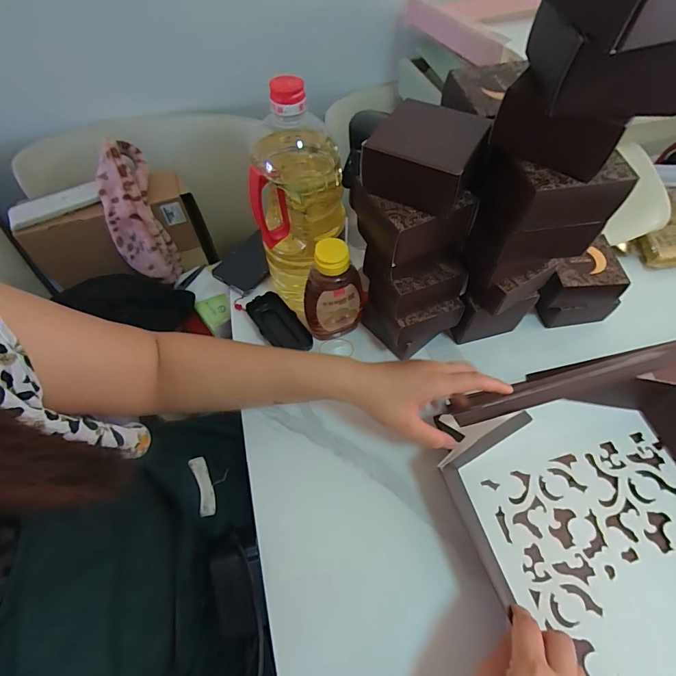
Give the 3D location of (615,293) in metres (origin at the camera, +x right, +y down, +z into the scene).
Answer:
(0.352, -0.056, 0.495)

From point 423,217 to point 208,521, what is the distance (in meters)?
0.391

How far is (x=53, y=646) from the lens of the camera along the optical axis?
0.236 meters

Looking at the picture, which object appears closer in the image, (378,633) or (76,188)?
(378,633)

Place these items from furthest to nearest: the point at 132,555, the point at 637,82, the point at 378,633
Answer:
the point at 378,633
the point at 132,555
the point at 637,82

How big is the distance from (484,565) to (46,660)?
362 mm

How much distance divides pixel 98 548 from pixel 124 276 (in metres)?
0.492

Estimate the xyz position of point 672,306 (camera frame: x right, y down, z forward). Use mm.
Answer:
(490, -47, 571)

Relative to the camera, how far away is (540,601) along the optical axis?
0.374 m

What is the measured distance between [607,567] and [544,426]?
5.65 inches

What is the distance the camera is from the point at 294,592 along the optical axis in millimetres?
407

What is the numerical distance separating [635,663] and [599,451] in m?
0.187

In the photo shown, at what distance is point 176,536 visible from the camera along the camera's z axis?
39.3 centimetres

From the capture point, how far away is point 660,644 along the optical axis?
345 millimetres

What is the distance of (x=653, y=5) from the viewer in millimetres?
206

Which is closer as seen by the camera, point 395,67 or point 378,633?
point 378,633

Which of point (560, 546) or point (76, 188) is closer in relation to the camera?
point (560, 546)

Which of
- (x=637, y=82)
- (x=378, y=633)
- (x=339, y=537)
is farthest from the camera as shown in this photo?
(x=339, y=537)

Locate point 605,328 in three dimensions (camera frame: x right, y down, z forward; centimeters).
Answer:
(38.3, -1.4, 55.9)

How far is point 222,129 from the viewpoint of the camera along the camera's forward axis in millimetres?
737

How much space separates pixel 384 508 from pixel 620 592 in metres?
0.231

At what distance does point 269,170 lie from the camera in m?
0.429

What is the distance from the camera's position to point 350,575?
0.413m
